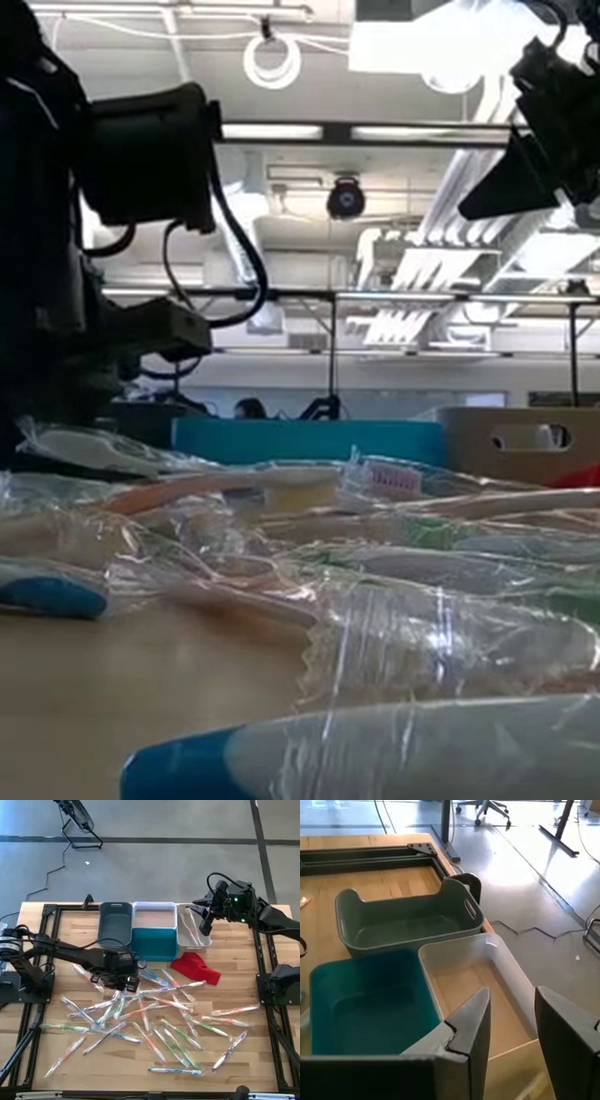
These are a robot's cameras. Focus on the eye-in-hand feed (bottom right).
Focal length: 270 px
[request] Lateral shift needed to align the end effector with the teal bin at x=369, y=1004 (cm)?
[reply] Left by 17.9 cm
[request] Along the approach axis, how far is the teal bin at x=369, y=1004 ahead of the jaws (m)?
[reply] 0.225 m
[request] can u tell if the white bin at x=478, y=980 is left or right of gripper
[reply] Left
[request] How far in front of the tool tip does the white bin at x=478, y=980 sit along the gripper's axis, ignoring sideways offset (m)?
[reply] 0.289 m
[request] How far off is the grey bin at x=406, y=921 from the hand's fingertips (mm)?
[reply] 422 mm
